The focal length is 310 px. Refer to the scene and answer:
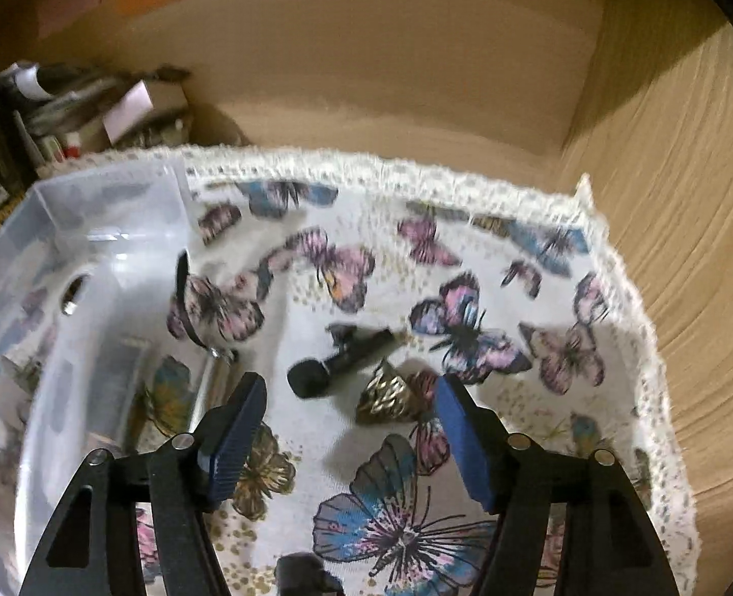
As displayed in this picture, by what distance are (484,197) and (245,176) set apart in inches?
8.29

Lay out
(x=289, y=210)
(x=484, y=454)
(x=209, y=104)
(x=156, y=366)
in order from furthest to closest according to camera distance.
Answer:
(x=209, y=104) → (x=289, y=210) → (x=156, y=366) → (x=484, y=454)

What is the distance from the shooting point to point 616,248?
19.7 centimetres

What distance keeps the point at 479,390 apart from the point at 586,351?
0.321ft

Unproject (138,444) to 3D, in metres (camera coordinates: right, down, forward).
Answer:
(-0.116, 0.076, 0.117)

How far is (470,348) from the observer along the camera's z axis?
17.8cm

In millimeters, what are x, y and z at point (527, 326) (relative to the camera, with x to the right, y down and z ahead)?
(107, 19, 190)

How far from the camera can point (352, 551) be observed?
106 mm

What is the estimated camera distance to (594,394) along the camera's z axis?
6.34 inches

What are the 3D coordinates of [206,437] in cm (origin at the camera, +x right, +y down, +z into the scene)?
(-4.3, 3.8, 7.1)

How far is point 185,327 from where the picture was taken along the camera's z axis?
16.2cm

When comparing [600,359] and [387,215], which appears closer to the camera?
[600,359]

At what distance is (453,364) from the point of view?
0.559 feet

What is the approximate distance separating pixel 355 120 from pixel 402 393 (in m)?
0.271

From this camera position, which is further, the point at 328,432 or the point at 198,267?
the point at 198,267

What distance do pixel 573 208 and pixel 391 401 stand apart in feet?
0.820

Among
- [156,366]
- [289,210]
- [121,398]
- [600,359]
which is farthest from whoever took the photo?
[289,210]

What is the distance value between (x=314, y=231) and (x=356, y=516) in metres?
0.186

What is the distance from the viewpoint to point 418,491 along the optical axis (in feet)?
0.413

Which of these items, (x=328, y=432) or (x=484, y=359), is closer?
(x=328, y=432)

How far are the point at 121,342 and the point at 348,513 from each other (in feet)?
0.499

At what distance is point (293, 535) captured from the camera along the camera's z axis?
0.107 m

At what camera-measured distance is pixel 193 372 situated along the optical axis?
5.86 inches
